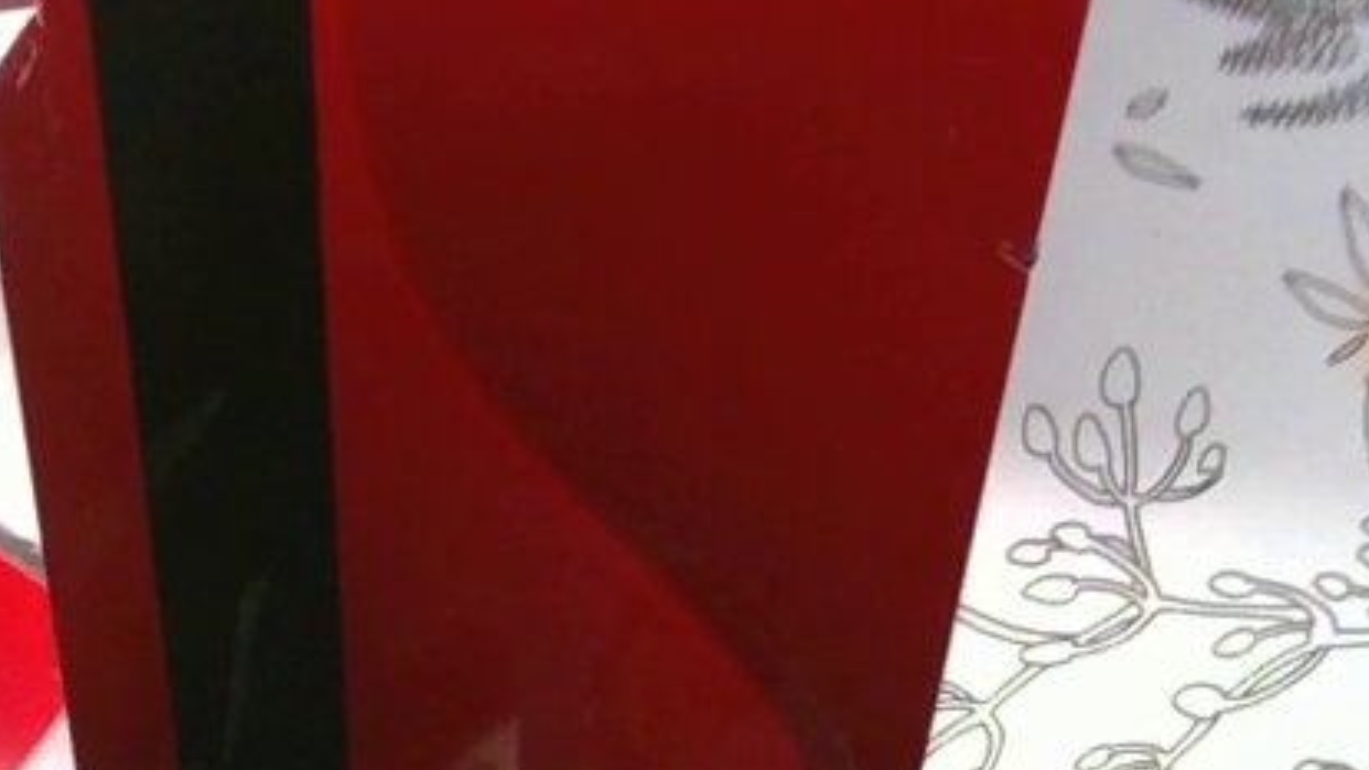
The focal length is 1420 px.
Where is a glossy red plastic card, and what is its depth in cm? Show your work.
Location: (527, 94)
Opposite edges: (19, 349), (1004, 374)
Span in the image = √((1004 - 19)² + (374 - 349)²) = 985 px
Actual span ≈ 5.2 cm
Depth = focal length · actual span / span in the image = 1420 · 5.2 / 985 = 7.5 cm
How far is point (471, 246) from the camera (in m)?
0.073
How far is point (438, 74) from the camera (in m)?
0.069
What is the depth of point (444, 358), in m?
0.076
